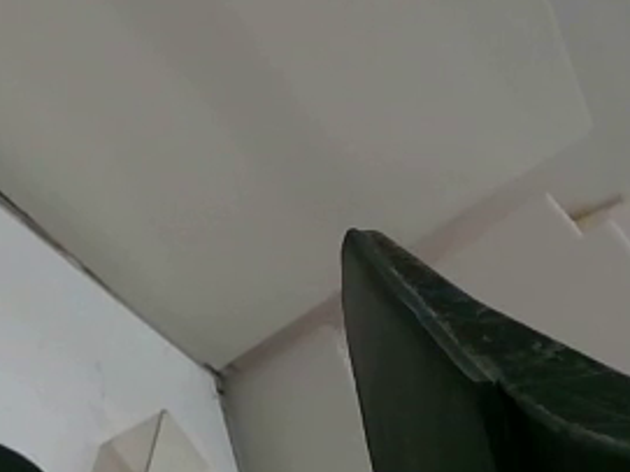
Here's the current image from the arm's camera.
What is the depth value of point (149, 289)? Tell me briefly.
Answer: Estimated at 103.9cm.
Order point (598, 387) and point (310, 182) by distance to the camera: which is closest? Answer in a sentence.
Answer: Point (598, 387) is closest.
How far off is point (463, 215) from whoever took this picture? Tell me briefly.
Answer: Close to 115.0cm.
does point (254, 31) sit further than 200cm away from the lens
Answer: No.
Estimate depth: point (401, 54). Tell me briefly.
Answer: 93.6cm or so.
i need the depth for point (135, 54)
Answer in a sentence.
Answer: I'd estimate 81.9cm.
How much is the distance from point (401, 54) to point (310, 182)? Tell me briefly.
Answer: About 17.6cm apart.
